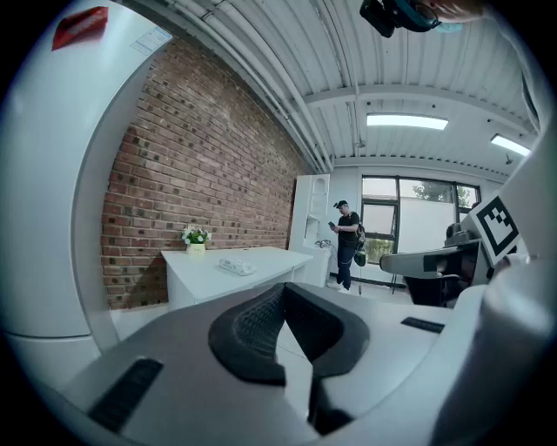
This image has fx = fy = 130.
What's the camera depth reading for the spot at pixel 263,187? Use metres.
1.51
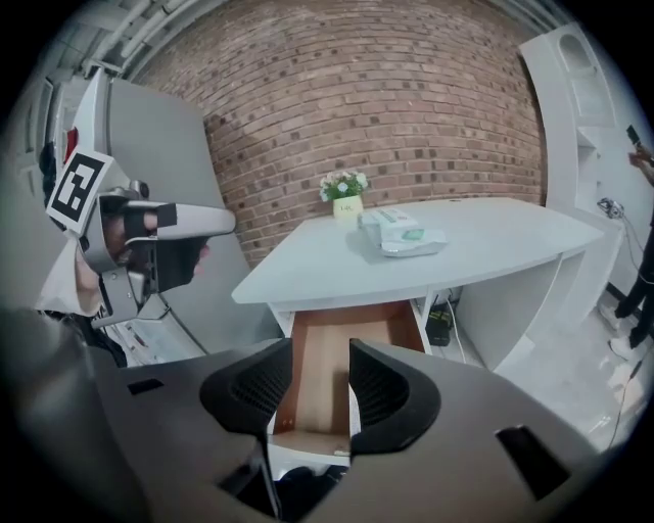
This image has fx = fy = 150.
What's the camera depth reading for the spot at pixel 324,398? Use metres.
0.28
